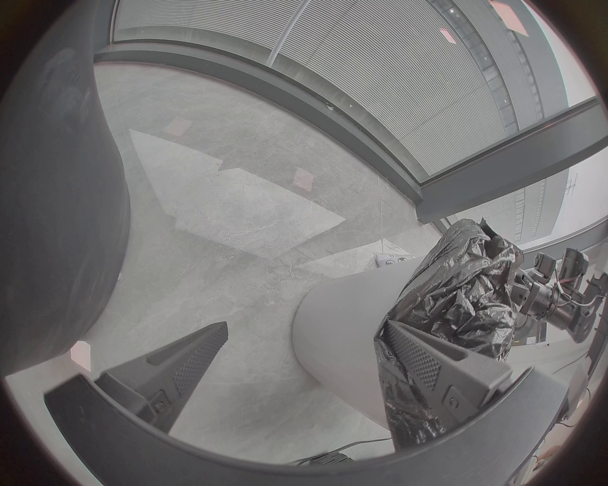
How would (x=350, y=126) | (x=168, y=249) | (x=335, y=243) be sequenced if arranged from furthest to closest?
(x=350, y=126) > (x=335, y=243) > (x=168, y=249)

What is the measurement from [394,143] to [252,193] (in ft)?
1.741

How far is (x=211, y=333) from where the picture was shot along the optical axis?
0.077 metres

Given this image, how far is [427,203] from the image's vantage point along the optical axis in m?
0.567

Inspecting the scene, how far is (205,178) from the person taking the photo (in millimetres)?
227

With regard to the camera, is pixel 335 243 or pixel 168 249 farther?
pixel 335 243

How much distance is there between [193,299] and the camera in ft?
0.607

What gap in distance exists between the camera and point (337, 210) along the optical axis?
14.10 inches

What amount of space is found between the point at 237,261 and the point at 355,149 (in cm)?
47.0

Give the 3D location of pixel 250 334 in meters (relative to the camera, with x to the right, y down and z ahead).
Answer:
(-0.078, 0.130, 0.210)

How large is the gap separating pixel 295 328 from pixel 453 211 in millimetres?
682

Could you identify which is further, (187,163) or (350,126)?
(350,126)

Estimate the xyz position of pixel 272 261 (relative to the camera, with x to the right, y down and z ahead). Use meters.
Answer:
(-0.050, 0.027, 0.256)

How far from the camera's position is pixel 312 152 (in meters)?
0.366

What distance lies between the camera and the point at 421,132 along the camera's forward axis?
1.333ft

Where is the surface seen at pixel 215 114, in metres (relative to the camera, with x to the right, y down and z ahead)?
(-0.184, -0.267, 0.258)

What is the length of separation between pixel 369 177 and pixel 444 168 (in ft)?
1.227

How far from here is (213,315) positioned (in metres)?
0.193

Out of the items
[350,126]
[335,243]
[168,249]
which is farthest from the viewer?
[350,126]

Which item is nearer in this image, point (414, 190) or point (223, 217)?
point (223, 217)

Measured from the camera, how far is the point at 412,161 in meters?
0.522

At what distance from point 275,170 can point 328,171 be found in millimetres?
144

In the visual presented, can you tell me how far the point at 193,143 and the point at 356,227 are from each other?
14.88 inches
